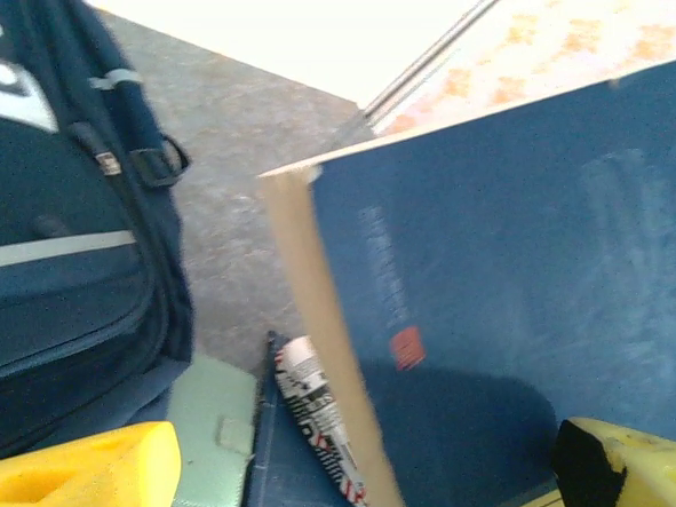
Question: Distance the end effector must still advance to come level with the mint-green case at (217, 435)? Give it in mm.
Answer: Around 163 mm to go.

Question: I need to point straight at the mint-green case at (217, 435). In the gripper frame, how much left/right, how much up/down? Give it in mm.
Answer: The in-plane displacement from the gripper axis to the mint-green case at (217, 435) amounts to 104 mm to the left and 165 mm down.

